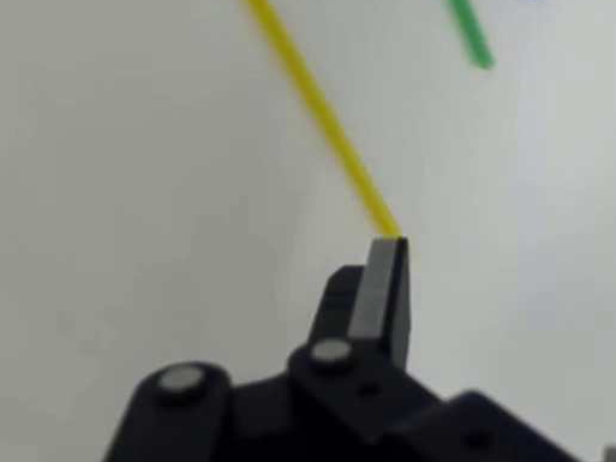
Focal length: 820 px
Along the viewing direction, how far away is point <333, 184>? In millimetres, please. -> 415
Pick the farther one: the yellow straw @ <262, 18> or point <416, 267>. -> point <416, 267>
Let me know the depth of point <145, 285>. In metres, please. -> 0.403
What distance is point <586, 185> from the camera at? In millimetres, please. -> 470
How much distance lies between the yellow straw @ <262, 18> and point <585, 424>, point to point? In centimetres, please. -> 34.5
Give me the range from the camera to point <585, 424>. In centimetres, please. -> 53.7
